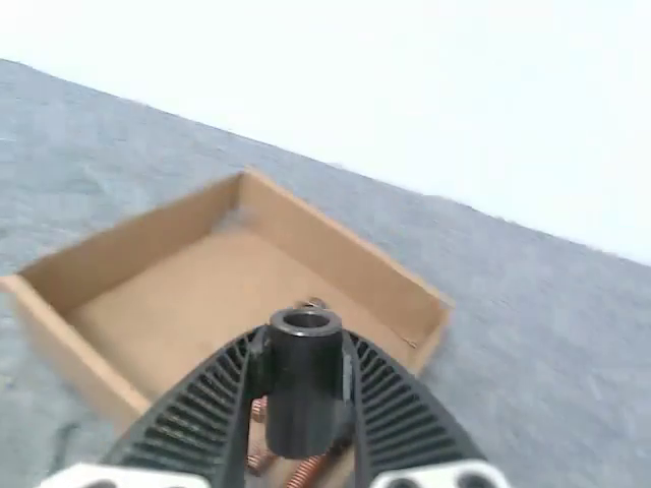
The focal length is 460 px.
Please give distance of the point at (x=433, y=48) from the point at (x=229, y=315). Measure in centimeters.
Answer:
27.6 centimeters
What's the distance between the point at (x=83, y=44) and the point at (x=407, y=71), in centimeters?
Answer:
30.2 centimeters
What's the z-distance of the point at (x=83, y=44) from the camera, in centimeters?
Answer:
43.0 centimeters
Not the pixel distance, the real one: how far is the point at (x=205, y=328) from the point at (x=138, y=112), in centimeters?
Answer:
25.8 centimeters
